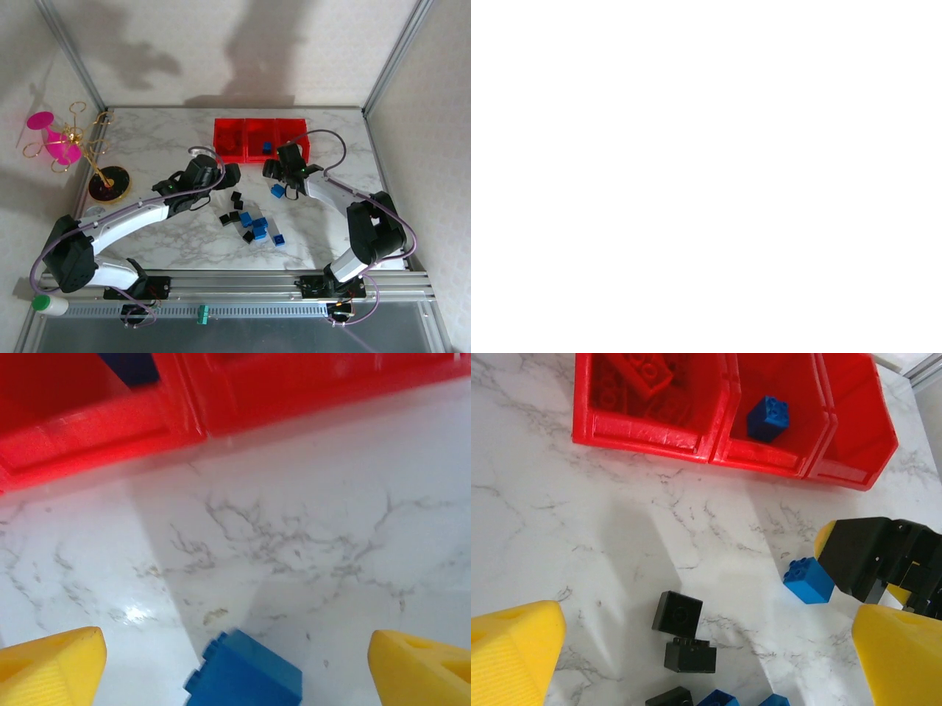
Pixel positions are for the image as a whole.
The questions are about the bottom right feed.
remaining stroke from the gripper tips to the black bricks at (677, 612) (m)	0.099
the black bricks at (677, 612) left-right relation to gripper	left
